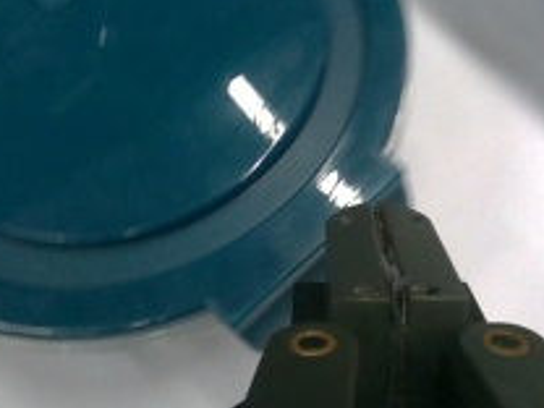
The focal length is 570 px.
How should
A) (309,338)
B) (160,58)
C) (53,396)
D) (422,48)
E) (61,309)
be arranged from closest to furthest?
1. (309,338)
2. (61,309)
3. (160,58)
4. (53,396)
5. (422,48)

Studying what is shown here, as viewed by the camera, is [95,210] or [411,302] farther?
[95,210]

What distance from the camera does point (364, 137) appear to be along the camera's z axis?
0.12m

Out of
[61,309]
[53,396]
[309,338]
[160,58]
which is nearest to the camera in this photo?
[309,338]

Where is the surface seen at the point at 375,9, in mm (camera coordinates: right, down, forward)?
(26, -49, 142)

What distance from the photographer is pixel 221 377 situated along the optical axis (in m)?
0.18

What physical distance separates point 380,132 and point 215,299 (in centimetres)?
4.9

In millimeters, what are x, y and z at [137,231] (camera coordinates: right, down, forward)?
(-29, 6, 127)

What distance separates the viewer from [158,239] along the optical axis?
0.416 ft

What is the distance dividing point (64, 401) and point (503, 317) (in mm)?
139

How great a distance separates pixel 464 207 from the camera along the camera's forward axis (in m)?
0.19

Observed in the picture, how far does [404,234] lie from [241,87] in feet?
0.20

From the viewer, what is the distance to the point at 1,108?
14.6cm

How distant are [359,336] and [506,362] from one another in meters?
0.02

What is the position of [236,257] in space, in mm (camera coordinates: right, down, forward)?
(-7, 11, 118)

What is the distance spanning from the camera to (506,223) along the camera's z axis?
7.26 inches

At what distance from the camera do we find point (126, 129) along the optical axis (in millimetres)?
139

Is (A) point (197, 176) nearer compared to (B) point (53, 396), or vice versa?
(A) point (197, 176)

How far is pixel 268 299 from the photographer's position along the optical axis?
0.10 metres

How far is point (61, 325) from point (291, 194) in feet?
0.18

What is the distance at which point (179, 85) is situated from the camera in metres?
0.14

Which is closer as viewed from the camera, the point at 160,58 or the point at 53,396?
the point at 160,58

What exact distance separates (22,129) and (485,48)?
0.16m
